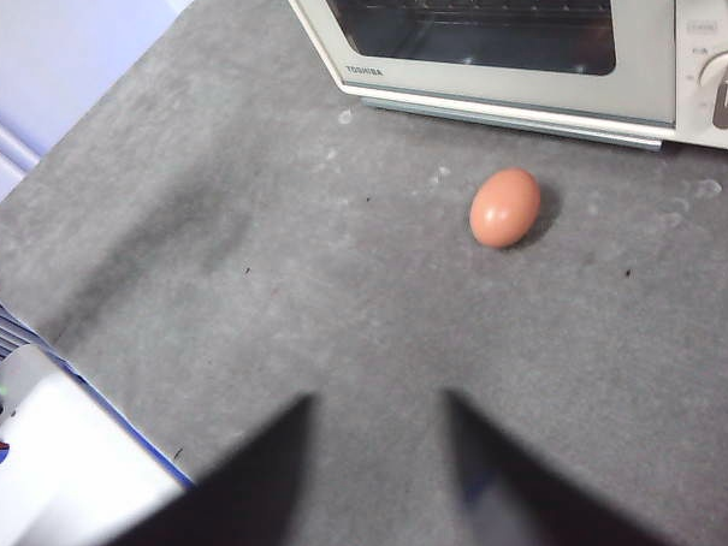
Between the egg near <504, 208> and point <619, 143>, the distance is 92 millimeters.
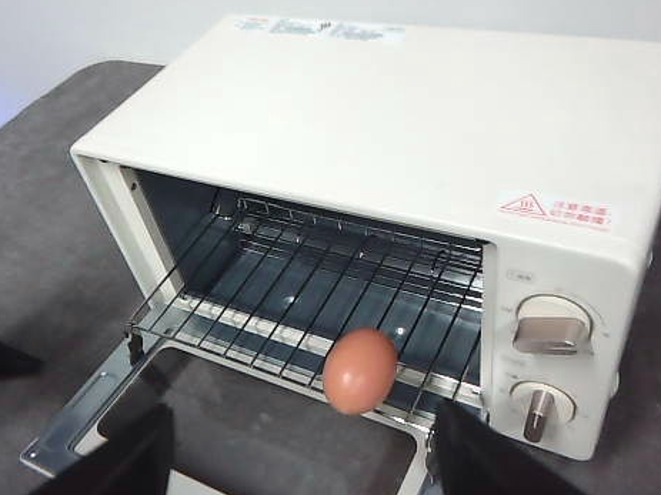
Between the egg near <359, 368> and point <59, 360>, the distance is 300 millimeters.
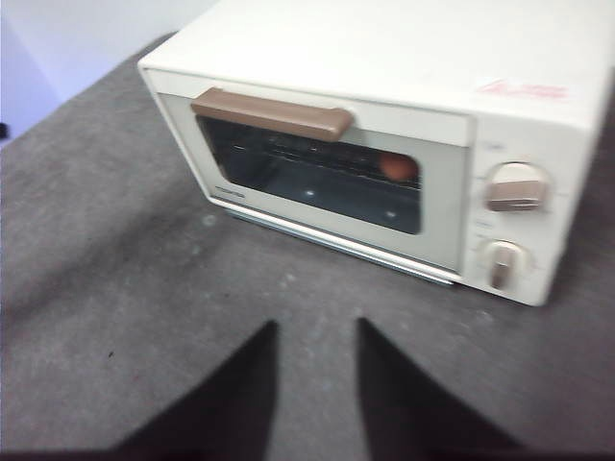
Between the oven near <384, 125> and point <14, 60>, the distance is 1178 millimeters.
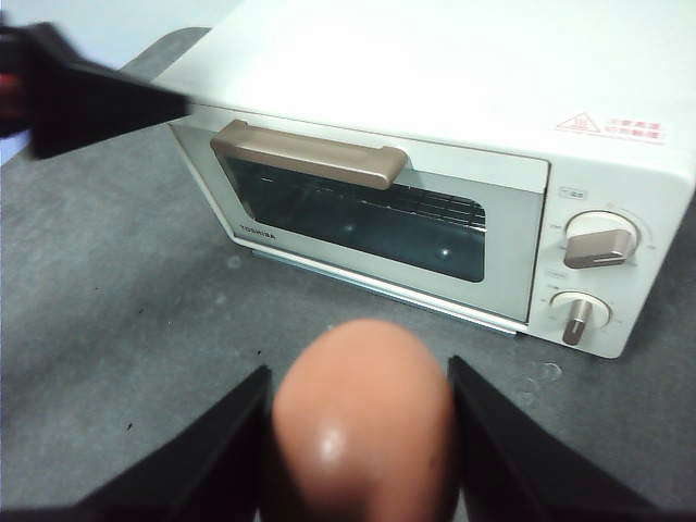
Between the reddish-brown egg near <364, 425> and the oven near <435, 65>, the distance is 272 millimeters.
